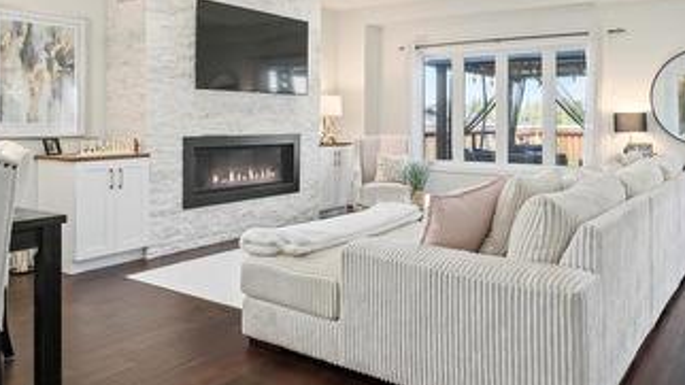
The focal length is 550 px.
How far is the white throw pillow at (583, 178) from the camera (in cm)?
315.0
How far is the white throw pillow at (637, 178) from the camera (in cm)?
326.7
